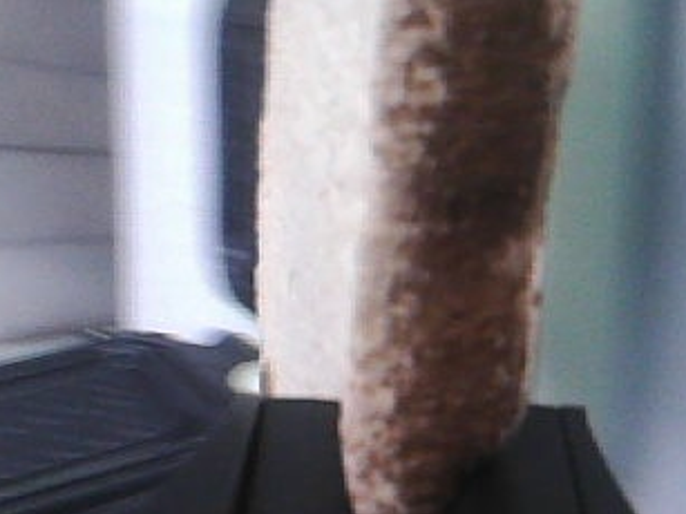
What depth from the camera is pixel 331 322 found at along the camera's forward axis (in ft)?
0.413

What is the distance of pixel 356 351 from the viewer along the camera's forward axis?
0.303ft

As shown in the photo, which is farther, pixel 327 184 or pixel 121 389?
pixel 121 389

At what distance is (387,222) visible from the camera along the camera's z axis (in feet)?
0.283

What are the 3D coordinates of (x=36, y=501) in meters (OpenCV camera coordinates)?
(-0.104, 0.083, 0.385)

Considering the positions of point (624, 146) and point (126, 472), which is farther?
point (126, 472)

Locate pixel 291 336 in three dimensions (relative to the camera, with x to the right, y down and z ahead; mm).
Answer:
(-7, 11, 147)

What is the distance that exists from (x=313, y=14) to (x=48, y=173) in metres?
1.489

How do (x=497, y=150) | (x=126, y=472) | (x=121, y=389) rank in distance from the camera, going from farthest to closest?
(x=121, y=389)
(x=126, y=472)
(x=497, y=150)

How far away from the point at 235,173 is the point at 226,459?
0.397 meters

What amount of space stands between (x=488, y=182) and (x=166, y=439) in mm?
351

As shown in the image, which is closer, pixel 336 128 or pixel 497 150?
pixel 497 150

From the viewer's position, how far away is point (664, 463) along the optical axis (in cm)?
33.1

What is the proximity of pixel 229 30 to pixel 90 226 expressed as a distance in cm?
114.4

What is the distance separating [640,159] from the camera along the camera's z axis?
0.319 m

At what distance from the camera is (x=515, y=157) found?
0.085m

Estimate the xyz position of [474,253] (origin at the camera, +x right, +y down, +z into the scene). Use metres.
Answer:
(0.011, 0.000, 0.087)

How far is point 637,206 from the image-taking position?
0.322 m

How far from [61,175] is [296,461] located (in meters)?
1.513

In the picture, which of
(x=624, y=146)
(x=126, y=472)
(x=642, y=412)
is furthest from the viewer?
(x=126, y=472)

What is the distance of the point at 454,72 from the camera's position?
82 millimetres

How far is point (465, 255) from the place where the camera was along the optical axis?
8.7 centimetres

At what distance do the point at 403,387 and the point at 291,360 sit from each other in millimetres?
58
